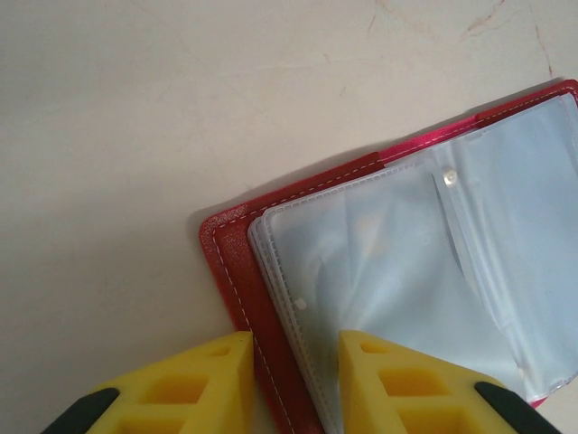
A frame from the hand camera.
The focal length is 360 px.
Q1. What about the card holder at (237, 272), within 0.42 inches of the jaw tips? Return a boolean.
A1. false

